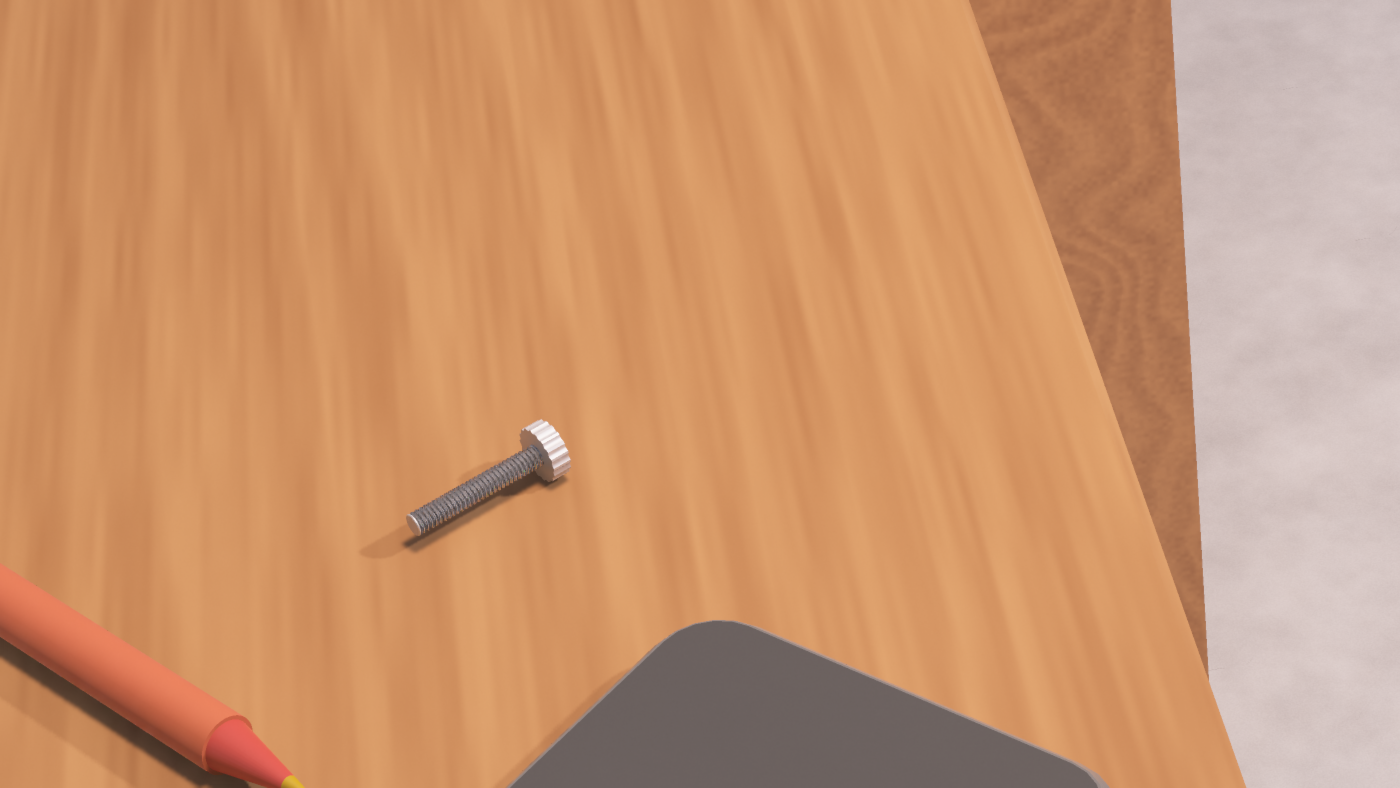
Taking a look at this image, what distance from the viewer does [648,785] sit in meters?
0.476

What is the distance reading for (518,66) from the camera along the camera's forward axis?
645 mm

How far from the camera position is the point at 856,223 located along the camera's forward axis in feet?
1.936

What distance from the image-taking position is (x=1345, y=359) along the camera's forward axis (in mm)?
1718

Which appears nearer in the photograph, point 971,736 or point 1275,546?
point 971,736

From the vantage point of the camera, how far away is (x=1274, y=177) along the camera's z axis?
6.069 feet

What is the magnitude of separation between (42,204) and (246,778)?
17.3cm

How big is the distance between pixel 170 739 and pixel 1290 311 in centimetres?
131.5

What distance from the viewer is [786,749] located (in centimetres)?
47.8

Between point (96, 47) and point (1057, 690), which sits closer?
point (1057, 690)

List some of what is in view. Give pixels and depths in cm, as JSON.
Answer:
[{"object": "bolt", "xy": [532, 457], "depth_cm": 54.1}]

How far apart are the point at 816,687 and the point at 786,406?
77 millimetres

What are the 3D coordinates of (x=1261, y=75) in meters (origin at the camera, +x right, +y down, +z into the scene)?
(0.317, -0.180, 1.929)

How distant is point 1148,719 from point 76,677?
0.160 m

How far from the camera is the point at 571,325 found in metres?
0.578

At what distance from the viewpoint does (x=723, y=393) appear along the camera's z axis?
0.557 metres

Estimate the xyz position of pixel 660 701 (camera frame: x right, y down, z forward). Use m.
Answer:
(-0.006, 0.044, 0.489)

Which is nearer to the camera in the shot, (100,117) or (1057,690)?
(1057,690)
